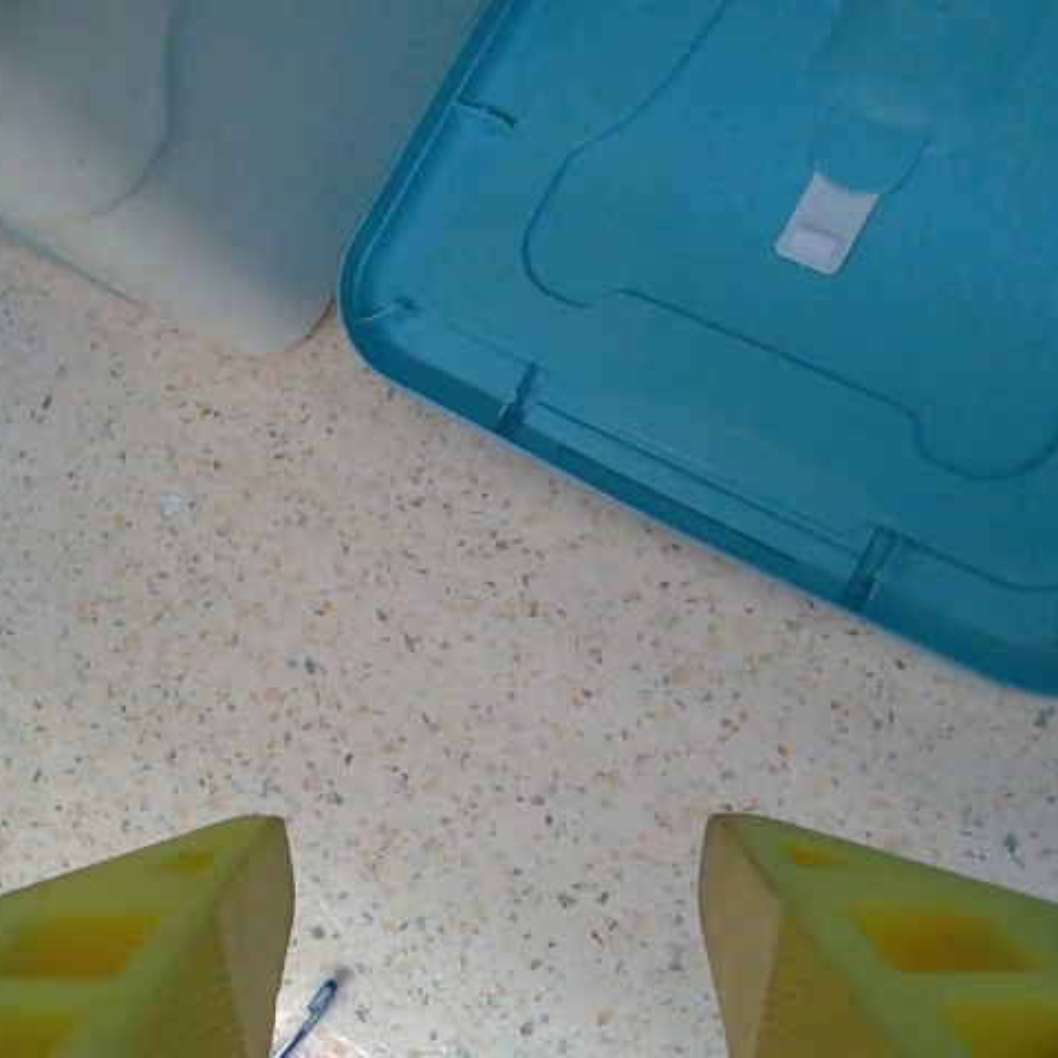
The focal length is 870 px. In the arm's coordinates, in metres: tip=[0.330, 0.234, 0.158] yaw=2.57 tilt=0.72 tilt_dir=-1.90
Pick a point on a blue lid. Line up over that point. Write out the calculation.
Blue lid: at (834, 287)
Going straight down, the gripper lands at: (602, 789)
Error right in the image ≈ 0.069 m
Error up in the image ≈ 0.135 m
Image right, in the arm's axes = (cos(yaw), sin(yaw)) = (cos(2.57), sin(2.57)) = (-0.841, 0.541)
Image up, in the arm's axes = (-sin(yaw), cos(yaw)) = (-0.541, -0.841)
Move = error right × image right + error up × image up = 0.069 × (-0.841, 0.541) + 0.135 × (-0.541, -0.841) = (-0.131, -0.076) m
New position = tip + move = (0.330, 0.234) + (-0.131, -0.076) = (0.199, 0.158) m
Length of the move = √((-0.131)² + (-0.076)²) = 0.151 m
Lined up already (within 0.02 m)? 0.151 ≥ 0.02, so no
